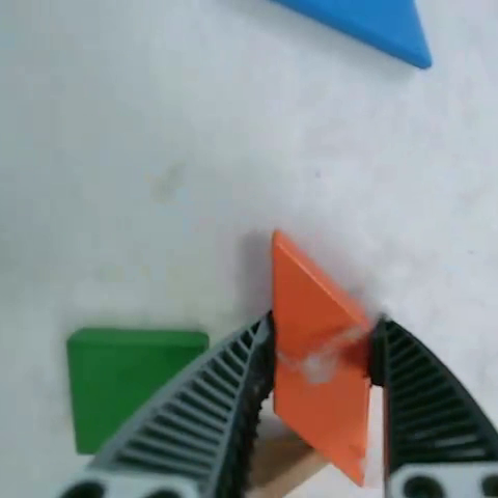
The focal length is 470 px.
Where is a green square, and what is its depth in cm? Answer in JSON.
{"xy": [118, 365], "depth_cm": 12.0}
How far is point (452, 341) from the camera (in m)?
0.127
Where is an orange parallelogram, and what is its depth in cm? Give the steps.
Position in the image: (323, 383)
Edges: (277, 359), (368, 357)
Apparent size = sqrt((368 - 277)**2 + (359 - 357)**2) = 91 px
Physical size ~ 2.2 cm
Distance from the camera = focal length * physical size / apparent size = 470 * 2.2 / 91 = 11.4 cm
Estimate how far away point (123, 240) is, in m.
0.117
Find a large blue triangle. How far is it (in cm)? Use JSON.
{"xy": [388, 25], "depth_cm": 9.6}
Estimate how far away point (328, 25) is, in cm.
10.1
